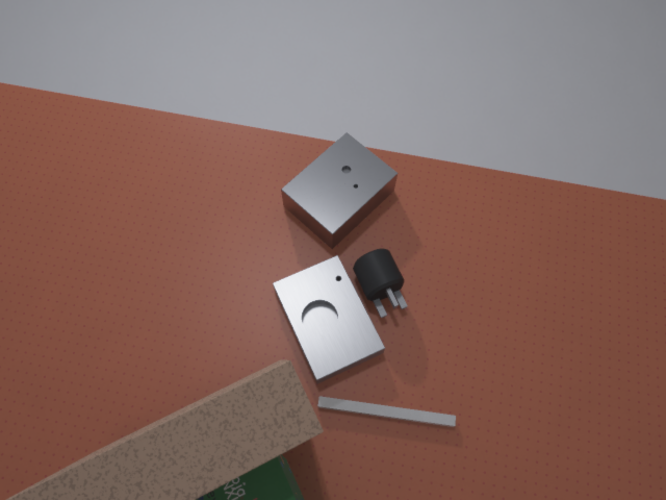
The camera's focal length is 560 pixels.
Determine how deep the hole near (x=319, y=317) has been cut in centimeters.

1.1

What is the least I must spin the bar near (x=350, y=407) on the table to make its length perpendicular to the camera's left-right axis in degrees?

83

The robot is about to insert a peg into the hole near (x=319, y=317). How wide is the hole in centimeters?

3.5

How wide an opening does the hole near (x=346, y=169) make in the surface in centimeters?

1.0

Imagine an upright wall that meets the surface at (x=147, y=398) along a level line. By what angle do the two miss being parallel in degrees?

90

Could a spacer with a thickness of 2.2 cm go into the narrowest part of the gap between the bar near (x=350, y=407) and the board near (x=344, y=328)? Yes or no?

No

